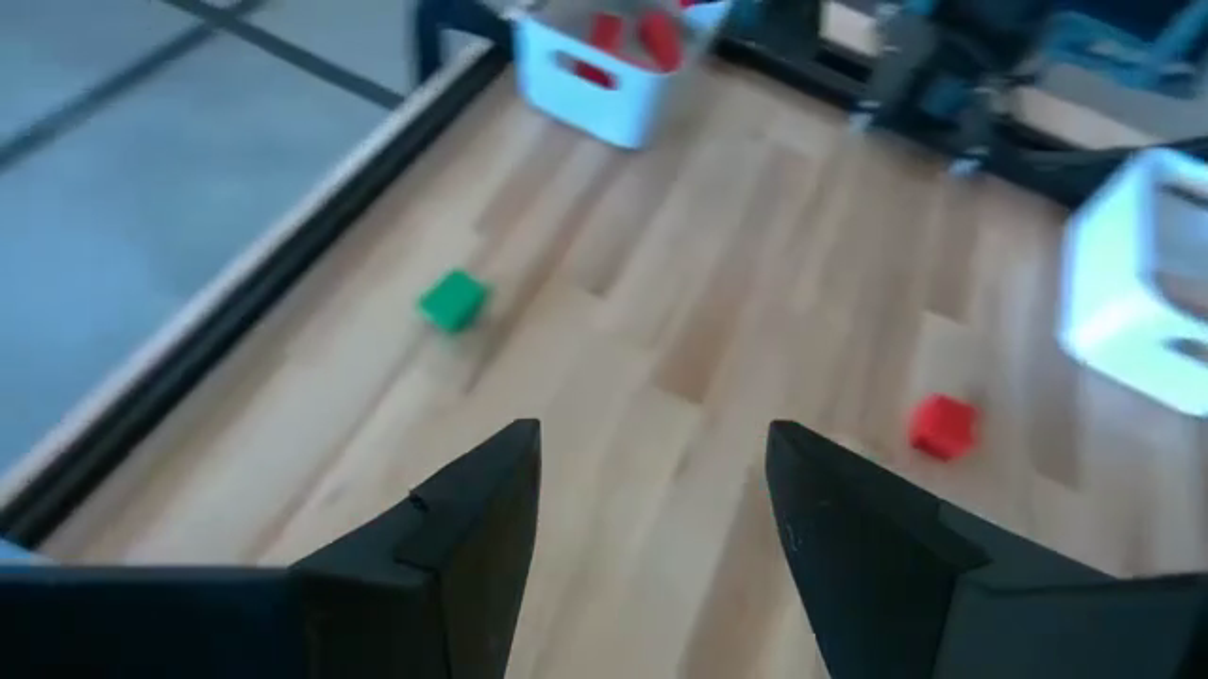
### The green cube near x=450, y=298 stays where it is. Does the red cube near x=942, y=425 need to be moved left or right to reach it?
Left

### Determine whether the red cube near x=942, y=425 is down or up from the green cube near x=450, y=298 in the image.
Down

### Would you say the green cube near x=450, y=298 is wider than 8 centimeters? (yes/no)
No

